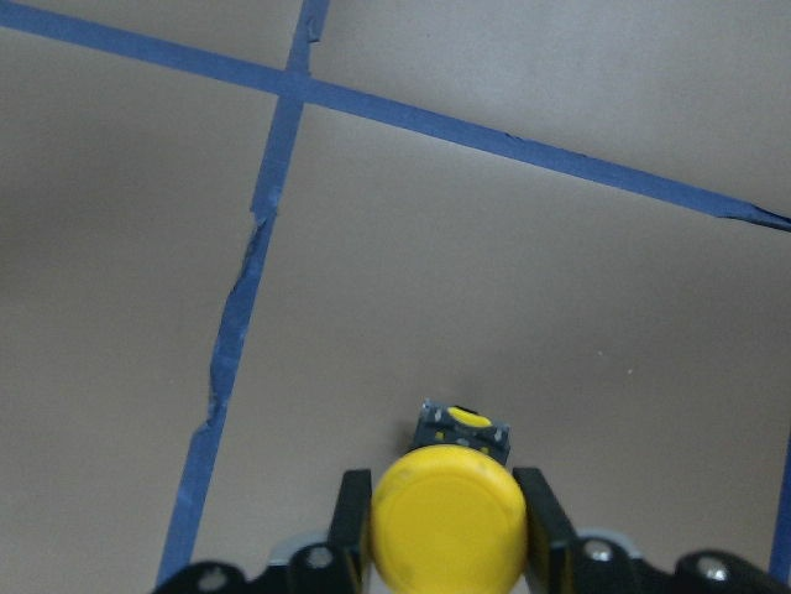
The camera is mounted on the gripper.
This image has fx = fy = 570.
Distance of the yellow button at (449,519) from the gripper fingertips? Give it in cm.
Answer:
2.2 centimeters
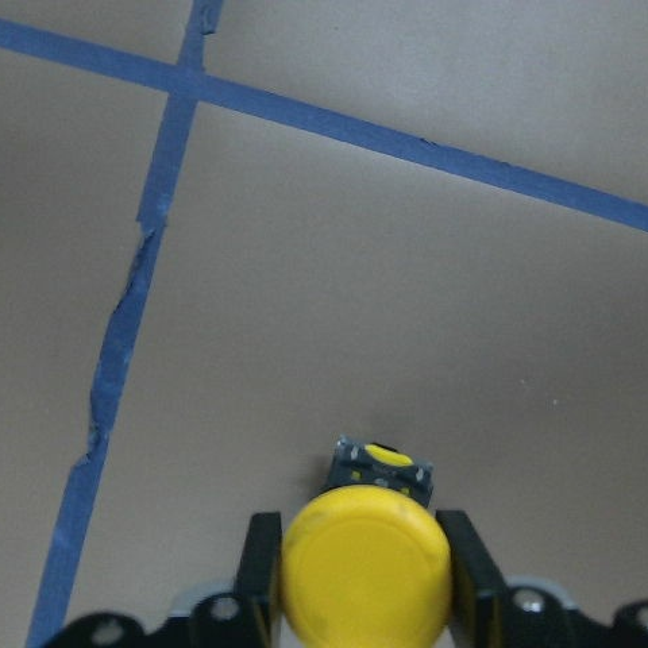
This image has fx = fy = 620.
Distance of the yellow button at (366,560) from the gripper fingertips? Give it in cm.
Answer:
3.3 centimeters
